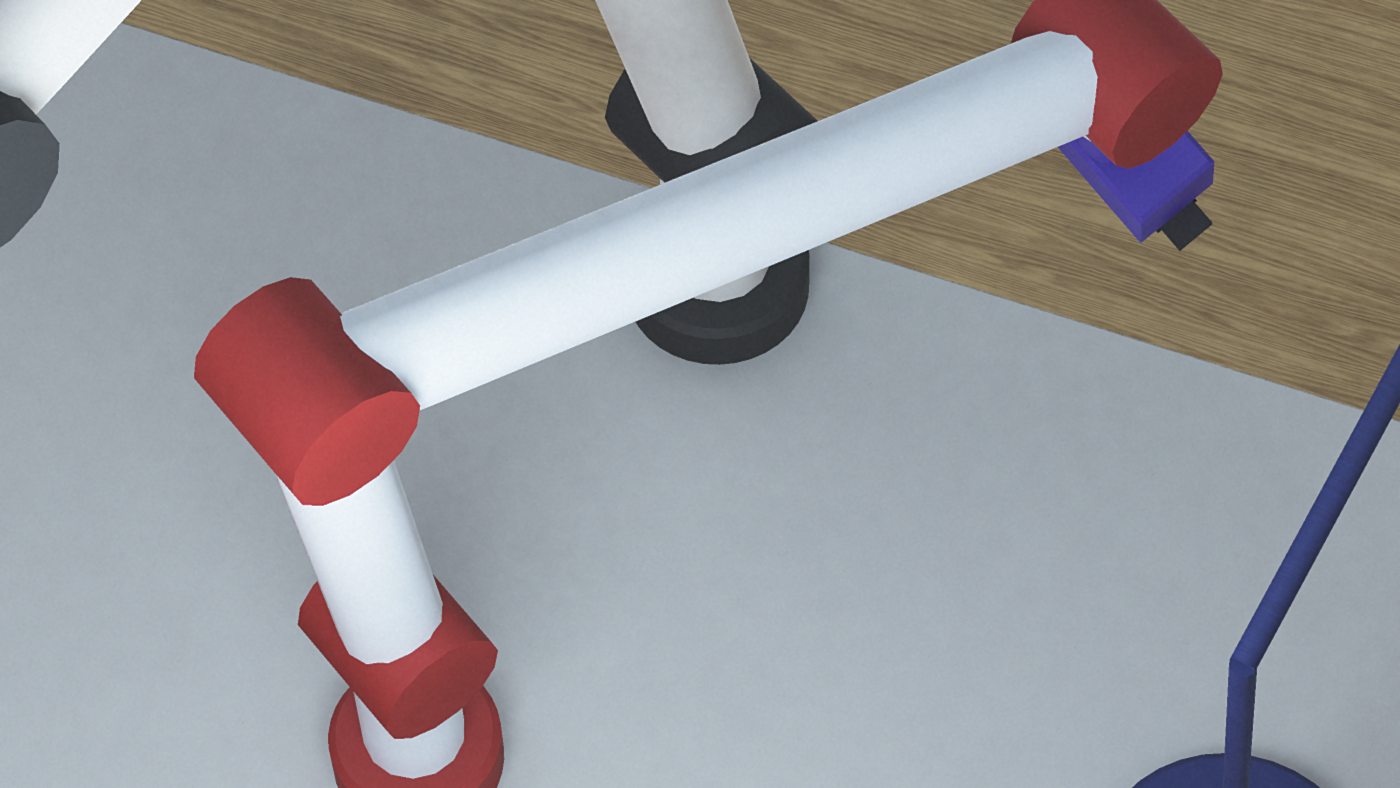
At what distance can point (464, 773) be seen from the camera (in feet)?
6.755

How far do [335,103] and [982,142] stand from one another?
578 mm

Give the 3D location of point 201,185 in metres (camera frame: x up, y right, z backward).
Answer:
(0.115, -0.276, -2.279)

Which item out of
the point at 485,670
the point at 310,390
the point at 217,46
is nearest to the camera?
the point at 310,390

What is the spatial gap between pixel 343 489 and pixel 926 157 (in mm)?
299

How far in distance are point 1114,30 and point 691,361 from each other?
43.4 cm

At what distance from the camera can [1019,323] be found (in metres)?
2.227

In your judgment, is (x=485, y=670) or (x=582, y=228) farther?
(x=485, y=670)

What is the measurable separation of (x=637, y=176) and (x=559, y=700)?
3.506ft

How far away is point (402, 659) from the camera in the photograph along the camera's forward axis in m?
1.940

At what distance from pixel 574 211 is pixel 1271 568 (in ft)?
1.414

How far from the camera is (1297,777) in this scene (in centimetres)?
207.0

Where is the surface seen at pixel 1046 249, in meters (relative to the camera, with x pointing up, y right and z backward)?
(0.109, 0.261, -3.097)

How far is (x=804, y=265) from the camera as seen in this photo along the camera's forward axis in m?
2.208

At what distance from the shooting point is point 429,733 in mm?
2020

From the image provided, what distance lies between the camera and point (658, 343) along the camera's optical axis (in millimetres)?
2215

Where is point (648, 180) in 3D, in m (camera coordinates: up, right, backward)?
(0.163, -0.039, -3.134)

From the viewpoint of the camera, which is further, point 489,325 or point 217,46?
point 217,46

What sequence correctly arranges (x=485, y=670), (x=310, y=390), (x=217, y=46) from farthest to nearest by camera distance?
(x=217, y=46), (x=485, y=670), (x=310, y=390)

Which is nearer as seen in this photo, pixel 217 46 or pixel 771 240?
pixel 771 240

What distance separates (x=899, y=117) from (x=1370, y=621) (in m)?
0.470

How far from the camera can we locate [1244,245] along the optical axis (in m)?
3.096

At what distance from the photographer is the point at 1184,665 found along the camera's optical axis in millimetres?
2122
